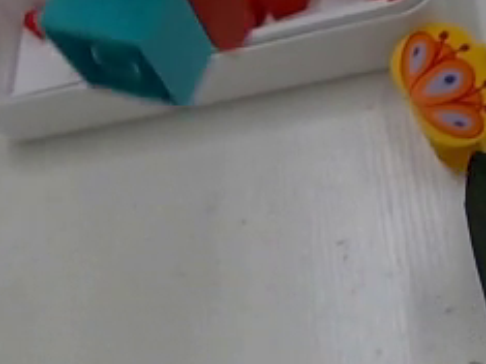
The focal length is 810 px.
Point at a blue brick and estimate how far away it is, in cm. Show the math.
Location: (127, 29)
Edge pixels: (45, 9), (211, 51)
Size in pixels = √((211 - 45)² + (51 - 9)²) = 171 px
Real size ≈ 4.0 cm
Distance = focal length · real size / size in pixels = 810 · 4.0 / 171 = 18.9 cm
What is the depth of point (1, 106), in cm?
43.5
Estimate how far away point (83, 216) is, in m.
0.431
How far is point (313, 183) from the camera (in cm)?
38.7
